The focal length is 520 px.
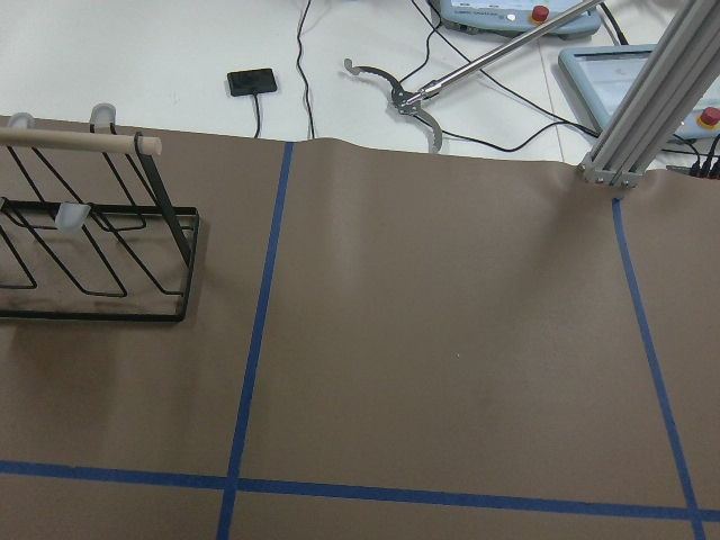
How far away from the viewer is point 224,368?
0.494 m

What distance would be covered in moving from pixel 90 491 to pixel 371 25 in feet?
2.819

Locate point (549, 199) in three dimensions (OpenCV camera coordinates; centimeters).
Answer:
(22.7, -8.7, 62.6)

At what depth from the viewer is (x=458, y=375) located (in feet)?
1.659

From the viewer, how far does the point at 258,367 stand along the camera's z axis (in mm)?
497

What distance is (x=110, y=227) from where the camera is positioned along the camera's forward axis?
552mm

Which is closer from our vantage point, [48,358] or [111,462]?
[111,462]

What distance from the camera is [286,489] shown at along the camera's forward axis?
44.3 centimetres

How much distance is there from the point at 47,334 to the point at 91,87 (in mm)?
498

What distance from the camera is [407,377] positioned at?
501mm

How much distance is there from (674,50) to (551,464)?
1.317 feet

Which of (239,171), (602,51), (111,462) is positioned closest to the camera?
(111,462)

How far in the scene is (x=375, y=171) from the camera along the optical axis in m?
0.631

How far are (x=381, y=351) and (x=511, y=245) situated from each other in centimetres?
19.8

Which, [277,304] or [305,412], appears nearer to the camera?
[305,412]

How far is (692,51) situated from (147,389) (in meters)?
0.596

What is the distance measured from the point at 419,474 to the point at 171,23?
86.3cm

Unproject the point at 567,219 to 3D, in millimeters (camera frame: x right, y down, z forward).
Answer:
(243, -61, 611)

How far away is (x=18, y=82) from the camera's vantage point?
820 mm

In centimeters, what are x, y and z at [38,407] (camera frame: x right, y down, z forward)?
(-28.6, 12.1, 46.4)

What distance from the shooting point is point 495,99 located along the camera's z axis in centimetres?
87.5

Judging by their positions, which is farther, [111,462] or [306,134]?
[306,134]

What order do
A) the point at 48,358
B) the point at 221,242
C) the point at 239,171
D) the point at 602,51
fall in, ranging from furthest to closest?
the point at 602,51 > the point at 239,171 > the point at 221,242 > the point at 48,358
